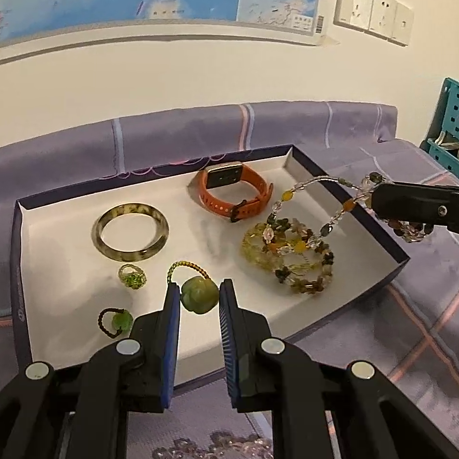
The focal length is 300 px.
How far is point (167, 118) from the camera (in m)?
0.334
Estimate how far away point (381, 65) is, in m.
0.438
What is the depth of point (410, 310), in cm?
20.4
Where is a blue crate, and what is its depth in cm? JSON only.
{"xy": [443, 157], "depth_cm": 66.5}
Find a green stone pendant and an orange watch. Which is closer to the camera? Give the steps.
Green stone pendant: pixel (200, 294), depth ≈ 12.8 cm
Orange watch: pixel (221, 175), depth ≈ 29.2 cm
Comparison: 12.8 < 29.2
Closer to the camera: green stone pendant
